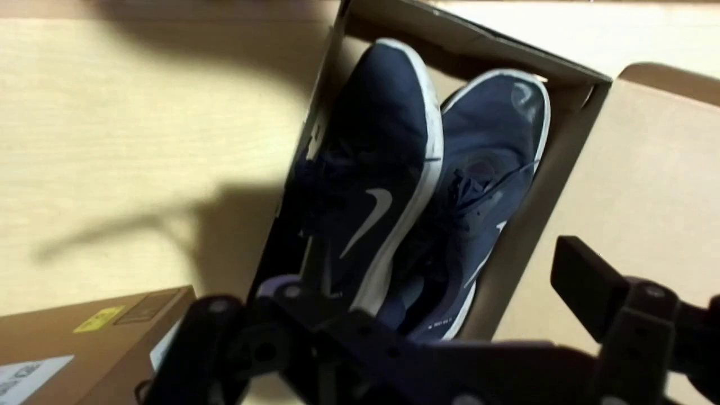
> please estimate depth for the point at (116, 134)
About 17.7 inches.
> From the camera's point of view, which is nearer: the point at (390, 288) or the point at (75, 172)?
The point at (390, 288).
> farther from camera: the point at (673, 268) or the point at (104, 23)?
The point at (104, 23).
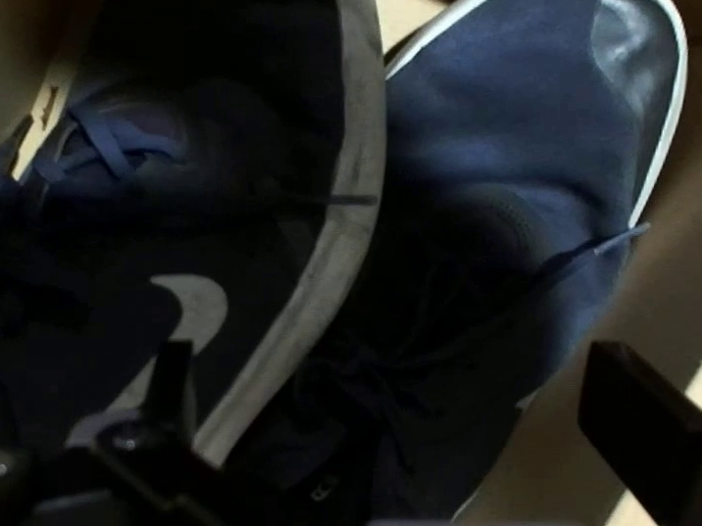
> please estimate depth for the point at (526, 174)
About 10.1 inches.
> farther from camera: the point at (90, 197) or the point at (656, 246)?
The point at (656, 246).
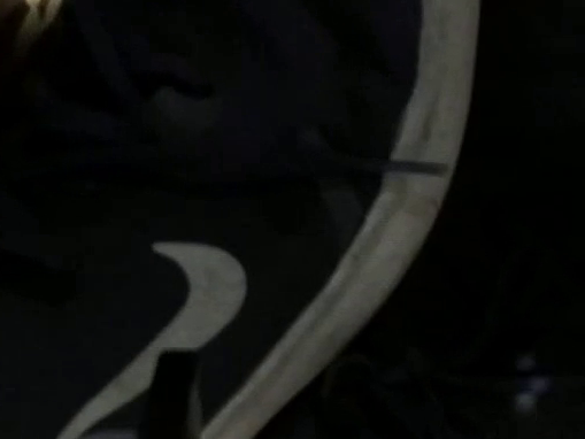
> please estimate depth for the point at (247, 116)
About 8.1 inches.
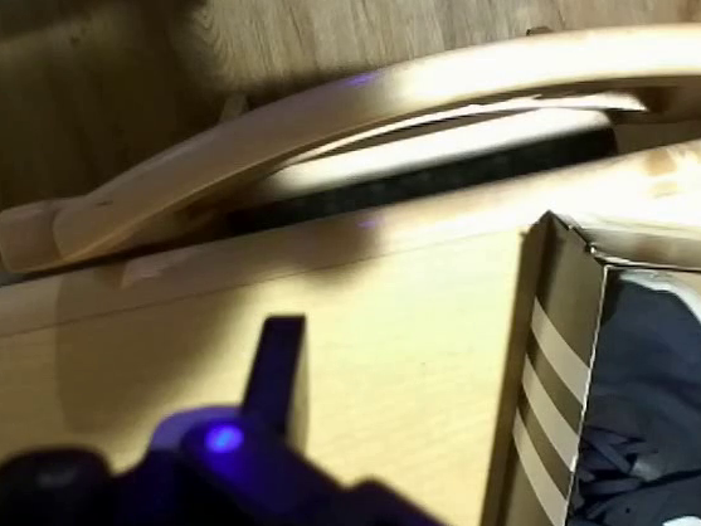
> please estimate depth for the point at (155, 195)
About 18.2 inches.
